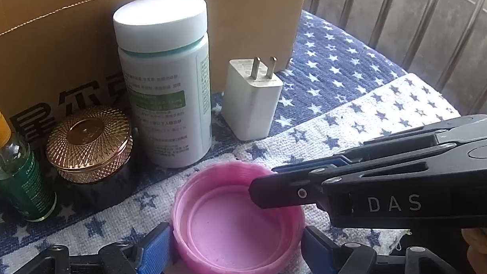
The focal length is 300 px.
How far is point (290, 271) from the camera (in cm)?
15.0
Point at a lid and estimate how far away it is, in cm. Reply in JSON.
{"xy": [165, 21], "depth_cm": 12.1}
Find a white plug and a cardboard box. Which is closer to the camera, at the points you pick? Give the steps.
White plug: pixel (254, 87), depth ≈ 18.4 cm
Cardboard box: pixel (35, 43), depth ≈ 12.3 cm
Depths: 12.3 < 18.4
Closer: cardboard box
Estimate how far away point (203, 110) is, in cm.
17.1
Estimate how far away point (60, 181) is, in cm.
17.7
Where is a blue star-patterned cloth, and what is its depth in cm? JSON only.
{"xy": [344, 94], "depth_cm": 26.8}
